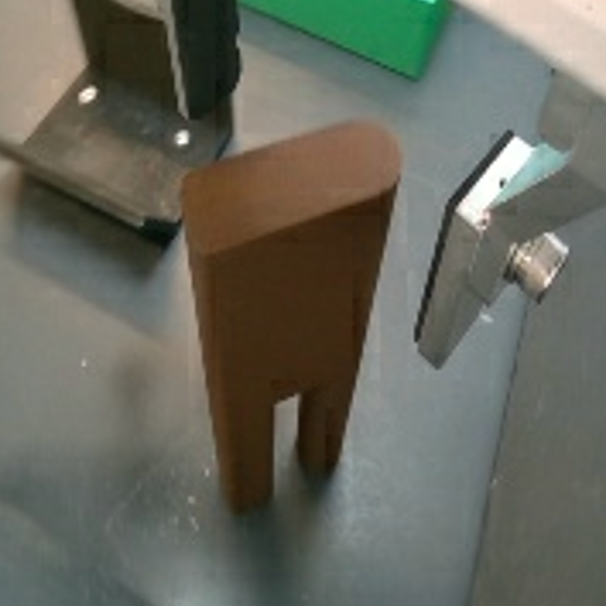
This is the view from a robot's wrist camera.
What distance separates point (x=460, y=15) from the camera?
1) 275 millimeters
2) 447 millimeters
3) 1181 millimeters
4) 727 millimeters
2
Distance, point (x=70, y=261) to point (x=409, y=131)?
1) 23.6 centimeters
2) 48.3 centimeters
1
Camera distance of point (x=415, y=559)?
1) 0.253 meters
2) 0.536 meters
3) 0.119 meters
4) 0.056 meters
1
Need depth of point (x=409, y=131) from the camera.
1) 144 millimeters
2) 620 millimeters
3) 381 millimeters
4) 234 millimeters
3
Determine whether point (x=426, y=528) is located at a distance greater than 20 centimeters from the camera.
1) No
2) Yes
2
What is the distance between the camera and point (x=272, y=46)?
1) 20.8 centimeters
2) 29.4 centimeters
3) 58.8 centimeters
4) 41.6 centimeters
4
